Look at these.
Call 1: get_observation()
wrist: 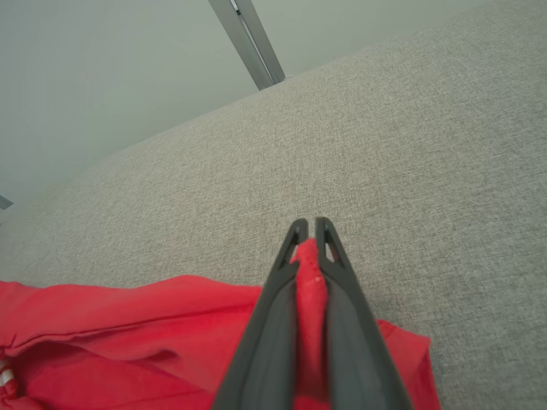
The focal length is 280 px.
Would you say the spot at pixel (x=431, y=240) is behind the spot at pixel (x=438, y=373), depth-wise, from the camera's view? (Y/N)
Y

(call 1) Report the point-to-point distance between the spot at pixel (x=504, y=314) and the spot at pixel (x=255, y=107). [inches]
The segment joining the spot at pixel (x=504, y=314) and the spot at pixel (x=255, y=107) has a length of 12.0 inches.

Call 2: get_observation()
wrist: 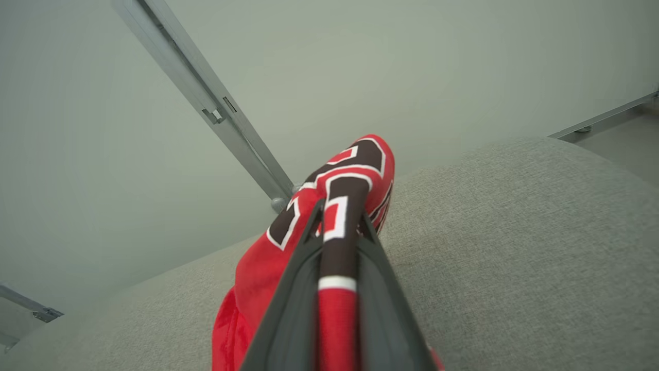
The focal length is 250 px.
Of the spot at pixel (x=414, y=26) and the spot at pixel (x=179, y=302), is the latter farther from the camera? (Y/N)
N

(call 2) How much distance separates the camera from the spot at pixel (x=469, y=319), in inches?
The distance from the camera to the spot at pixel (x=469, y=319) comes out to 6.6 inches.

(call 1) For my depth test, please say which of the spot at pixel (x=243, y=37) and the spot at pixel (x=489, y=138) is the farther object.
Of the spot at pixel (x=243, y=37) and the spot at pixel (x=489, y=138), the more distant from the viewpoint is the spot at pixel (x=243, y=37).

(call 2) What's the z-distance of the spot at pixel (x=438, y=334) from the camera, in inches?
The spot at pixel (x=438, y=334) lies at roughly 6.6 inches from the camera.

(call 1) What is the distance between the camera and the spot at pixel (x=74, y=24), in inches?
Looking through the camera, the spot at pixel (x=74, y=24) is about 22.3 inches away.

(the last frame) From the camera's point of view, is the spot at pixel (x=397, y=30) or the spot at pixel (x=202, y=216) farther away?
Of the spot at pixel (x=202, y=216) and the spot at pixel (x=397, y=30), the one sitting further away is the spot at pixel (x=202, y=216).

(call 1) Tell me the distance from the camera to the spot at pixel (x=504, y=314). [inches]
In camera coordinates, the spot at pixel (x=504, y=314) has a depth of 4.5 inches.

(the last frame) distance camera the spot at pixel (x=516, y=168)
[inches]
The spot at pixel (x=516, y=168) appears at a camera distance of 9.7 inches.

